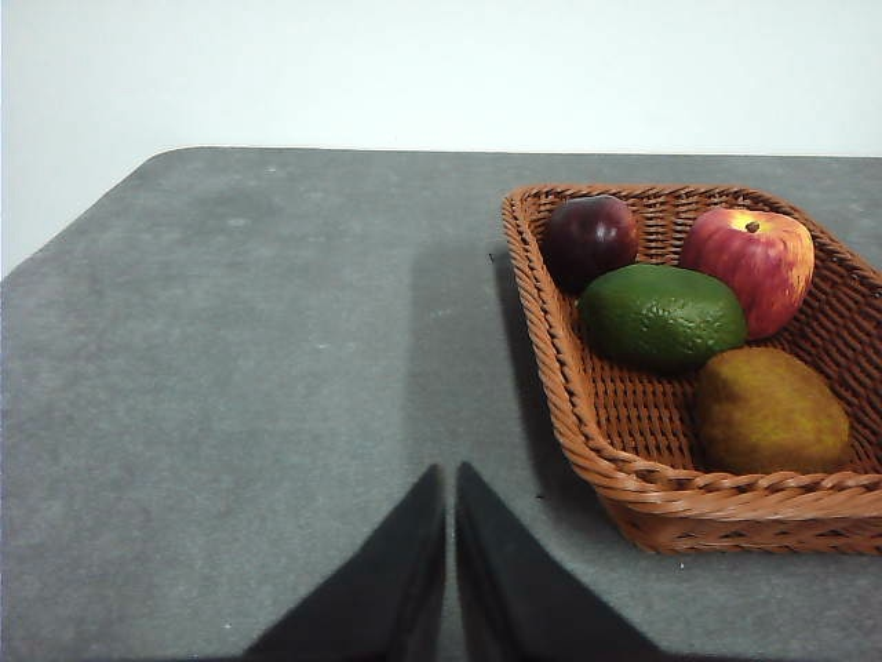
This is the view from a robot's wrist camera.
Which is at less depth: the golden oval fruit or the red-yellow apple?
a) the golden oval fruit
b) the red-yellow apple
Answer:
a
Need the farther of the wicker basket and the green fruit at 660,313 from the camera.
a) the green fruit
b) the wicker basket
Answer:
a
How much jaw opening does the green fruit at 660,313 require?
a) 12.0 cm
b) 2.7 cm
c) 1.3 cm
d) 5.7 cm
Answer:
d
